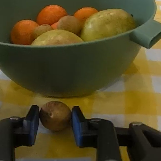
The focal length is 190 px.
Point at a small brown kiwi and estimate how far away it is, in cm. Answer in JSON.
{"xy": [55, 115], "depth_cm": 13.1}
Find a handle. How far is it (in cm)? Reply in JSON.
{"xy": [151, 34], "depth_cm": 11.8}
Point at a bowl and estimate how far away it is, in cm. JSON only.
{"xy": [58, 72], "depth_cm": 13.8}
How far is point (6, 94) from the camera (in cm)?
20.2
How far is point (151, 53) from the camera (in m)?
0.227
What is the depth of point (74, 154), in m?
0.141
